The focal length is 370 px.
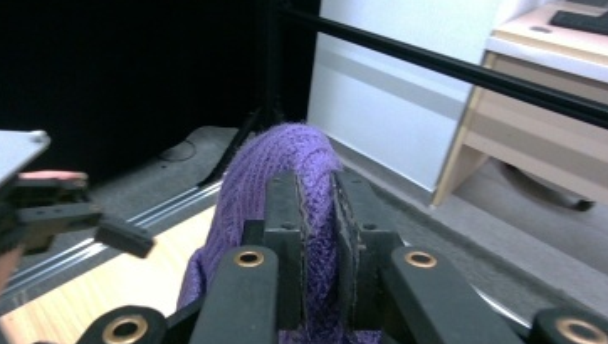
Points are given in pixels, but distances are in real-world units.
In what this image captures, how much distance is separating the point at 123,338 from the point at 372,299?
50 mm

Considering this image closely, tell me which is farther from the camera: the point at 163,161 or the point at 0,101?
the point at 163,161

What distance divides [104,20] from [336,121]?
40.57 inches

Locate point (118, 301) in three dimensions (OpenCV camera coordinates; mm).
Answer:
(-255, 178, 482)

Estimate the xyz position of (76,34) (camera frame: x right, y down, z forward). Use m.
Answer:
(-0.722, -0.437, 1.117)

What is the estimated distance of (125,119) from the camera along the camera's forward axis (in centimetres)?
140.6

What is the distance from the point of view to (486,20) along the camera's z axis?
113.6 centimetres

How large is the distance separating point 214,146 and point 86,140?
2.067 ft

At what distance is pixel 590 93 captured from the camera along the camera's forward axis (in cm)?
103.8

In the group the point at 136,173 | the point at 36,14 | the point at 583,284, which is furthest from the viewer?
the point at 136,173

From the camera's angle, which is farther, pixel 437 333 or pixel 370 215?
pixel 370 215

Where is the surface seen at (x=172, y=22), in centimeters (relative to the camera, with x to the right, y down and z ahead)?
(-49.0, -55.5, 133.2)

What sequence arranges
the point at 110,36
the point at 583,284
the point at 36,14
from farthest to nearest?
the point at 583,284 > the point at 110,36 > the point at 36,14

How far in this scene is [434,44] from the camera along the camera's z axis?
4.178 ft

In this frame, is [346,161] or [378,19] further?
[346,161]

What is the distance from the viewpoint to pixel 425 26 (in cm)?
126.3

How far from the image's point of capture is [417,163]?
1.528 meters

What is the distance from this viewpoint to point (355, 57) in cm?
152.1

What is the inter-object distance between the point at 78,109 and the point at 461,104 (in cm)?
134.7

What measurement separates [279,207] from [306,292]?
2.4 cm

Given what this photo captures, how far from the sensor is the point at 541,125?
1177mm

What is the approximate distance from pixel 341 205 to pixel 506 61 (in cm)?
127.0

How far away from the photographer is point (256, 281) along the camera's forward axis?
61mm
